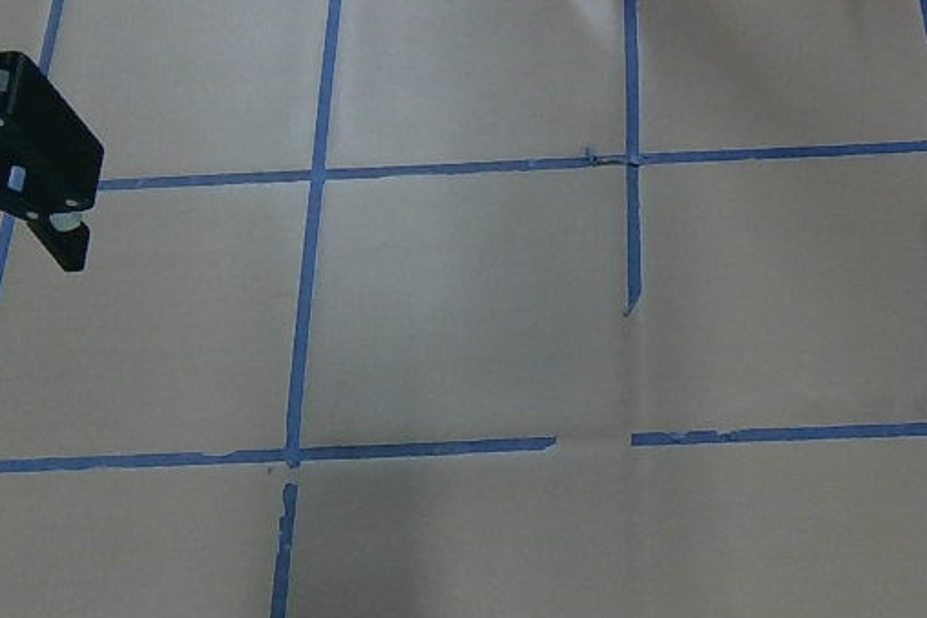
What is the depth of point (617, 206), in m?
0.96
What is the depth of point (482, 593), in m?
0.84
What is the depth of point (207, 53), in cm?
104.8
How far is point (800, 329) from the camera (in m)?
0.91
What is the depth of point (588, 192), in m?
0.97
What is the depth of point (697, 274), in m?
0.94
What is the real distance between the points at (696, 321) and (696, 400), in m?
0.06
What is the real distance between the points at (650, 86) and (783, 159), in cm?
12.4
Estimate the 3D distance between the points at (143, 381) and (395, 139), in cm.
26.9
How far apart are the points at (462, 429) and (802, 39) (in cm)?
42.9
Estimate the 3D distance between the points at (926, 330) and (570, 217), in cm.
27.5
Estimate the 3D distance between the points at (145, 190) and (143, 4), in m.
0.20
